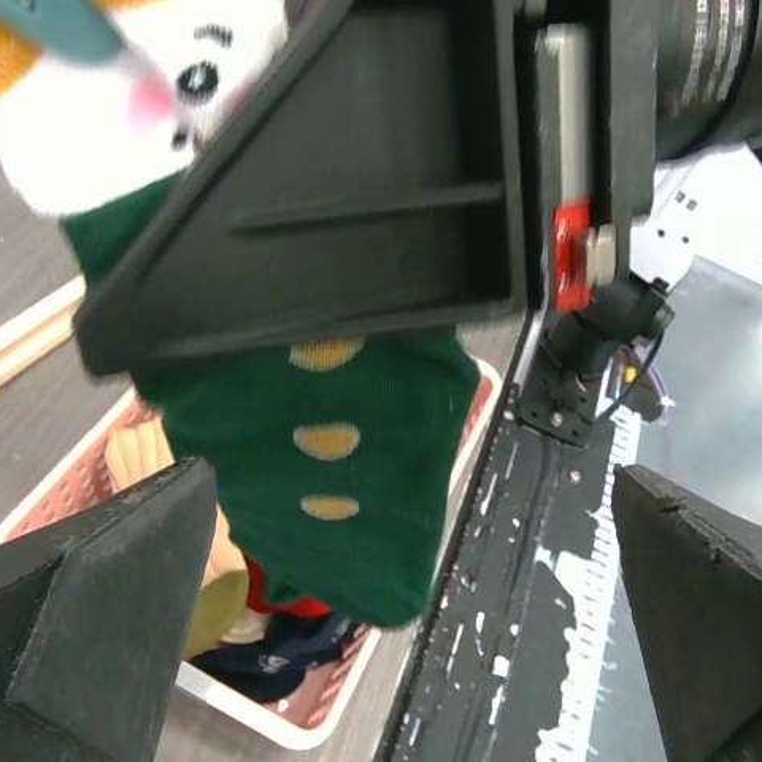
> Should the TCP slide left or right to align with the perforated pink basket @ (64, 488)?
left
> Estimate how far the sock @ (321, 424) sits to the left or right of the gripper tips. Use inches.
left 0.9 inches
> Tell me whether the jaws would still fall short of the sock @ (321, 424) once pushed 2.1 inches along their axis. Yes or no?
no
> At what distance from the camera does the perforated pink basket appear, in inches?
~15.6 inches
